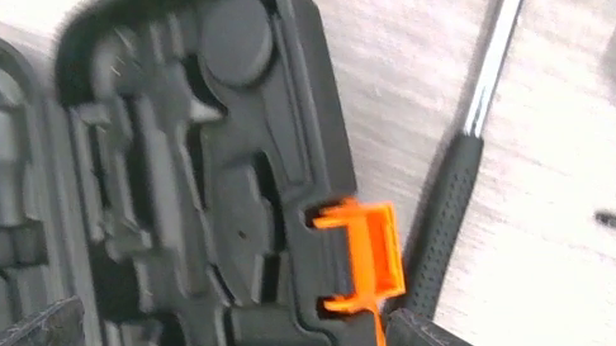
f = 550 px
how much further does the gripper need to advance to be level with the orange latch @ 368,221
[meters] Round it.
About 0.06 meters along the axis.
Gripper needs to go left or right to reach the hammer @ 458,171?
Looks like right.
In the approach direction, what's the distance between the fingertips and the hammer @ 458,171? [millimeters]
Approx. 113 millimeters.
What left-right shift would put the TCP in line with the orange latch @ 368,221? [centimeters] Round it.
Roughly 5 centimeters to the right.
